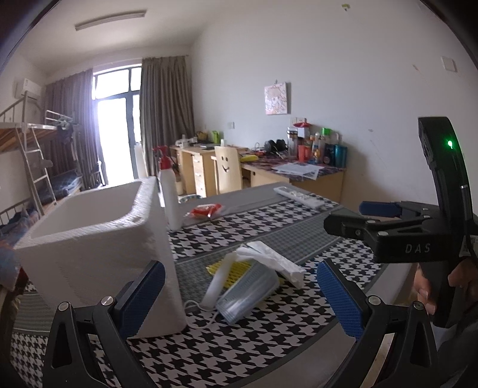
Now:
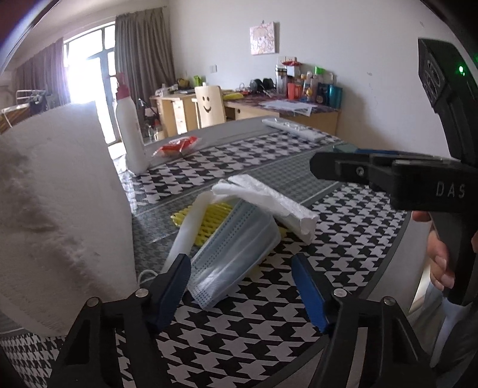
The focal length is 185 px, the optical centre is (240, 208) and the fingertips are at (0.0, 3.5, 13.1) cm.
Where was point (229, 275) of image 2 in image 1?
[247, 303]
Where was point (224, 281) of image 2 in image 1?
[243, 306]
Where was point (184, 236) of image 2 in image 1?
[217, 281]
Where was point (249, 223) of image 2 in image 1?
[260, 274]
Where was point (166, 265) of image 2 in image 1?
[204, 298]
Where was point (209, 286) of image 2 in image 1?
[234, 310]
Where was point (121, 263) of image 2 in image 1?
[172, 295]
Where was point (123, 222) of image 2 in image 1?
[169, 267]
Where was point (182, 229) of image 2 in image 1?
[216, 276]
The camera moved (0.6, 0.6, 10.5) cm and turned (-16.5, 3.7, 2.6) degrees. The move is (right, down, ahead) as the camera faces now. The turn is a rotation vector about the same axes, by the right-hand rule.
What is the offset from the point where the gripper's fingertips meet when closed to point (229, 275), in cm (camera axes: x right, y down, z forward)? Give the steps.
Same point in image 1: (247, 303)
Lens distortion: too large to triangulate
Depth ≈ 13.3 cm
Right of the camera ≈ -0.8 cm
Down from the camera ≈ 5.1 cm
From the fingertips = (right, down, depth) − fingertips = (-0.8, 5.1, 13.3) − (0.0, 3.5, 13.1) = (-0.8, 1.6, 0.2) cm
If I closed now, would that point be between the fingertips? maybe
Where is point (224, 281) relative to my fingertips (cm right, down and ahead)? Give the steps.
Same point in image 1: (243, 306)
Lens distortion: too large to triangulate
Depth ≈ 13.1 cm
Right of the camera ≈ -1.2 cm
Down from the camera ≈ 5.5 cm
From the fingertips = (right, down, depth) − fingertips = (-1.2, 5.5, 13.1) − (0.0, 3.5, 13.1) = (-1.2, 2.0, 0.0) cm
If I closed now, would that point be between the fingertips? no
